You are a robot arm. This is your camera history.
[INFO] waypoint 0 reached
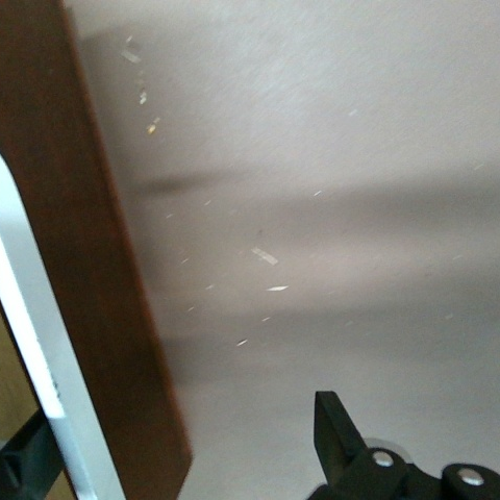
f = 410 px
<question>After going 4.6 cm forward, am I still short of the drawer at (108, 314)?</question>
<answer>Yes.</answer>
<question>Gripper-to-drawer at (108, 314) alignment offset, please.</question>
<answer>Slide 5.5 cm to the left and 2.1 cm up.</answer>
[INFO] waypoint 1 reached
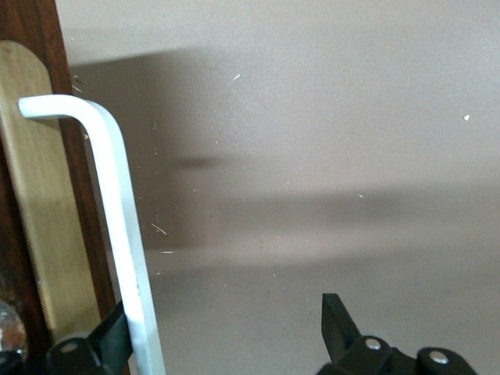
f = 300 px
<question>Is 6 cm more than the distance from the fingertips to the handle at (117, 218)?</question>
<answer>No.</answer>
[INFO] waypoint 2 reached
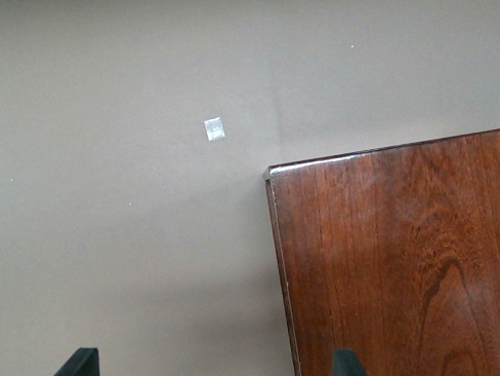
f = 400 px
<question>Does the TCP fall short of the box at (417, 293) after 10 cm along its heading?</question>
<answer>Yes.</answer>
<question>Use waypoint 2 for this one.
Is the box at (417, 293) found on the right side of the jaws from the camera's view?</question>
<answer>Yes.</answer>
